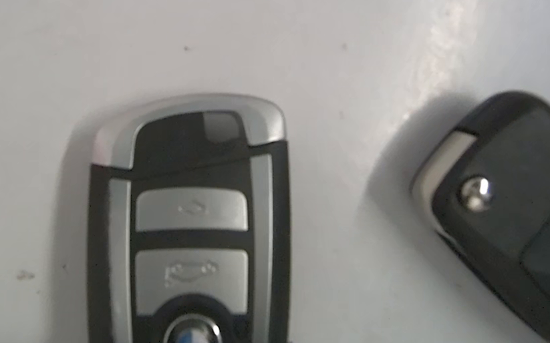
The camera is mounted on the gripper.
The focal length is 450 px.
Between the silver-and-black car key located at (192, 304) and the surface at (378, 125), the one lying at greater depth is the surface at (378, 125).
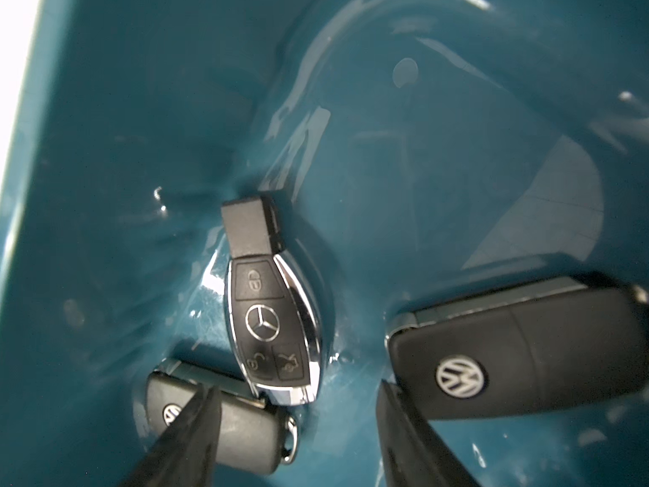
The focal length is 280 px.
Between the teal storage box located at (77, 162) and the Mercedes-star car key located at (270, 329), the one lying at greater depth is the Mercedes-star car key.
